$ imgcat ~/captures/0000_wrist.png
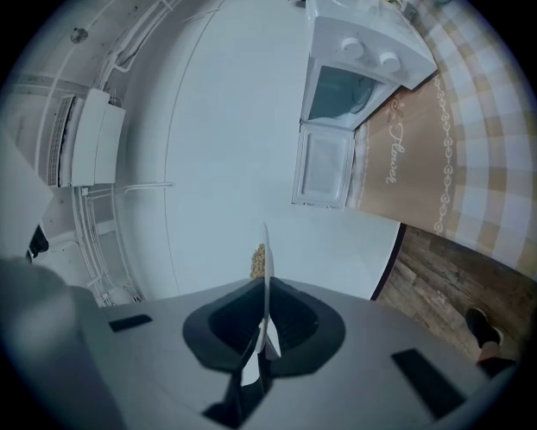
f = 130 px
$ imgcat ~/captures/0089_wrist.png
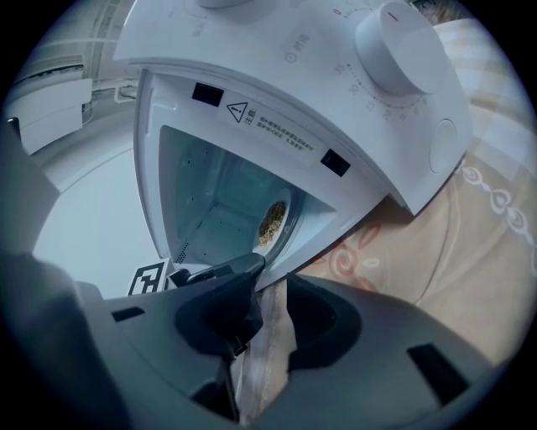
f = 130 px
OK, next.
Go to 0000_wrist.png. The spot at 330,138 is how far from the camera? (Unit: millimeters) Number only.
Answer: 465
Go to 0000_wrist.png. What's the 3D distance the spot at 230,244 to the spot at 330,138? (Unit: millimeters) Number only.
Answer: 942
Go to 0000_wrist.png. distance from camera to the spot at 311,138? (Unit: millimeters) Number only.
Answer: 478
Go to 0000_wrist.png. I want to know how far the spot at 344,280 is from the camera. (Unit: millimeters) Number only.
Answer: 928
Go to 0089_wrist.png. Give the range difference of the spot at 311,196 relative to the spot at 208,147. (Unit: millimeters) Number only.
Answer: -67
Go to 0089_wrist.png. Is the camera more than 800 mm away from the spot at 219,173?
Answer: Nope.
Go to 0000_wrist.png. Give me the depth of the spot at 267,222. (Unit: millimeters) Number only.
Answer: 919
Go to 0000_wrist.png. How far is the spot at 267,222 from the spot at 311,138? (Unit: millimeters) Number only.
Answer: 608
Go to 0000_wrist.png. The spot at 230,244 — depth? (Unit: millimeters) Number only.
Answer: 993
